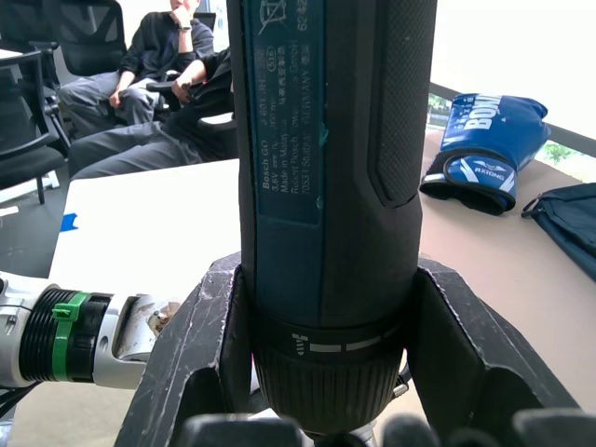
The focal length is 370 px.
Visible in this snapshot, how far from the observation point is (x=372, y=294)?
0.232 feet

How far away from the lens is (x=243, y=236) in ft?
0.246

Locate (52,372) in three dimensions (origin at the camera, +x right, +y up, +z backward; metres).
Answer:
(-0.146, -0.089, -0.217)

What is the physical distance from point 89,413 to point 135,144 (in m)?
1.275

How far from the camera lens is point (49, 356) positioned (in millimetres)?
214

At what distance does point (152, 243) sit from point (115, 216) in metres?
0.090

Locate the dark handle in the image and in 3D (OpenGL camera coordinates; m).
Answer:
[331,168], at (0.005, 0.009, -0.061)

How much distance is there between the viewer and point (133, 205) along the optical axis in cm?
51.5

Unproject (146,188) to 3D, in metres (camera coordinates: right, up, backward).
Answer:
(-0.230, 0.051, -0.558)

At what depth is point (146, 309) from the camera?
0.778ft

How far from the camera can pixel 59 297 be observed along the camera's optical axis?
0.229 metres

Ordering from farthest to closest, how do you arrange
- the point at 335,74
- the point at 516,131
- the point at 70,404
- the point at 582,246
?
the point at 516,131
the point at 582,246
the point at 70,404
the point at 335,74

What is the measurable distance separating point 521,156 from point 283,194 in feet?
2.087

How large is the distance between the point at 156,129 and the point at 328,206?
1453 mm

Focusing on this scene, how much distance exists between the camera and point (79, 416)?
264 mm

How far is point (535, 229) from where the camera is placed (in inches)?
19.17

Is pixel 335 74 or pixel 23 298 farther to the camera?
pixel 23 298

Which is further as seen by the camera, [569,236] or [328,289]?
[569,236]
